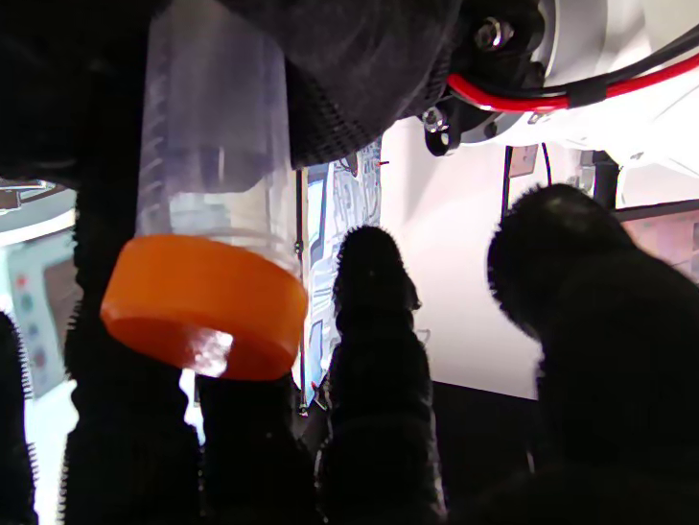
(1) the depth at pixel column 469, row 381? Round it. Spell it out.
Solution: four hundred fifteen centimetres
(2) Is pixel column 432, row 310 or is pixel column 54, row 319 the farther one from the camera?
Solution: pixel column 432, row 310
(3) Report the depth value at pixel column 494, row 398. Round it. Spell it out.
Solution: four hundred thirteen centimetres
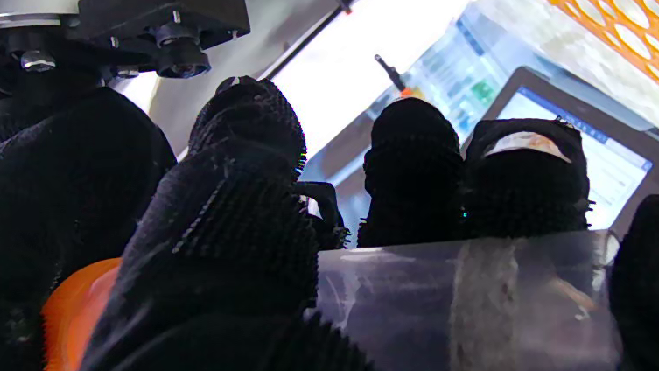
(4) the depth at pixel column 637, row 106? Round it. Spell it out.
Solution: fifty-four centimetres
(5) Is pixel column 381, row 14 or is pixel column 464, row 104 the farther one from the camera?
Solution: pixel column 381, row 14
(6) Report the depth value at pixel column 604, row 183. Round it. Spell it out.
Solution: sixty-eight centimetres
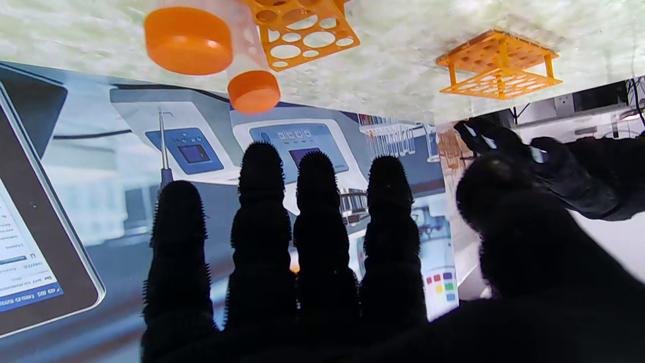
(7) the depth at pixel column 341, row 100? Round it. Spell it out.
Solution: sixty-one centimetres
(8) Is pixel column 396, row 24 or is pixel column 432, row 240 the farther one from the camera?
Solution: pixel column 432, row 240
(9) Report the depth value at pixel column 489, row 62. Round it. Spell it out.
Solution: forty-seven centimetres
